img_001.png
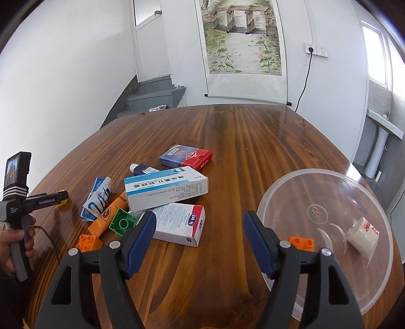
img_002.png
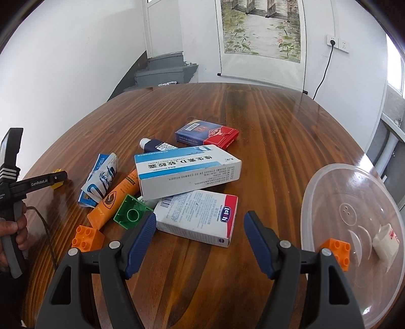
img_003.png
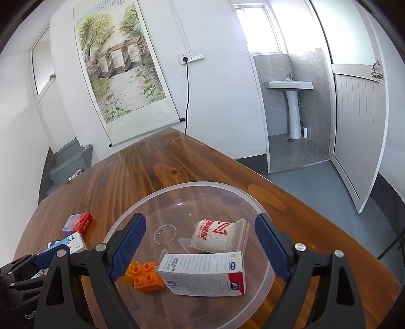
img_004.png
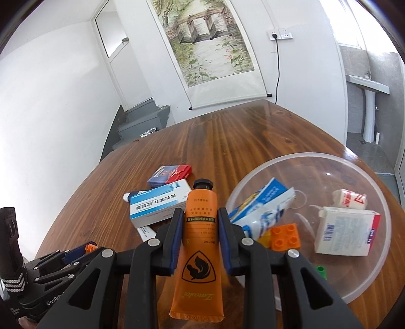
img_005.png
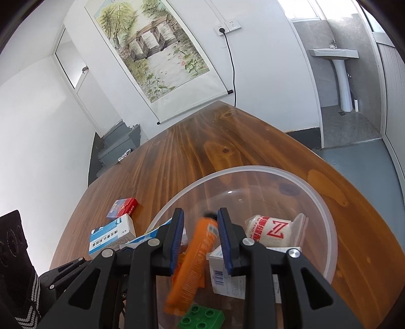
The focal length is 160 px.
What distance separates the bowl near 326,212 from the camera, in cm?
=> Maybe 10.2 cm.
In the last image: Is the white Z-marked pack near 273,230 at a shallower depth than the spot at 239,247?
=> no
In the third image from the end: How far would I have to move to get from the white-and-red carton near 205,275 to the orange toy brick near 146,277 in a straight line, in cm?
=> Looks like 7.8 cm.
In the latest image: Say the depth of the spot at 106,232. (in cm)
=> About 25.7 cm from the camera.
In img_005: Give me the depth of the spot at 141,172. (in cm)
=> 48.0 cm.
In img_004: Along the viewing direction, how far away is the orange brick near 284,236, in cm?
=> The orange brick near 284,236 sits about 13.8 cm away.
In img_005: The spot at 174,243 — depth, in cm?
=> Around 8.0 cm.
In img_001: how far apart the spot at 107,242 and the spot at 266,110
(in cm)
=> My estimate is 67.9 cm.
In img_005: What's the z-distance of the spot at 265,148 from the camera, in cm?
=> Roughly 26.3 cm.
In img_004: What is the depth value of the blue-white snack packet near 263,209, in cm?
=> I'd estimate 13.5 cm.
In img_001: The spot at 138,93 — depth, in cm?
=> Looks like 190.5 cm.
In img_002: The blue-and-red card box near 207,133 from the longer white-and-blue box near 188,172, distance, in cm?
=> Roughly 12.1 cm.
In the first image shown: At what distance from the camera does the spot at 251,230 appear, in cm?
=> Approximately 9.6 cm.
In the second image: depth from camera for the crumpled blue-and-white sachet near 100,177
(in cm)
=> The crumpled blue-and-white sachet near 100,177 sits about 18.6 cm away.
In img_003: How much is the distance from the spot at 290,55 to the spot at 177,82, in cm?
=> My estimate is 162.7 cm.
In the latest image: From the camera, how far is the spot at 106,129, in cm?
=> 186.4 cm.
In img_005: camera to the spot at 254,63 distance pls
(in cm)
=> Estimated at 81.2 cm.
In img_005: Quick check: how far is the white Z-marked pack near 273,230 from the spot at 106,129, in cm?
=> The distance is about 232.6 cm.
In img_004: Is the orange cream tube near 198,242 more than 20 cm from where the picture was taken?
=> no
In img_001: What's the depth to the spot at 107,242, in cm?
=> 17.6 cm.
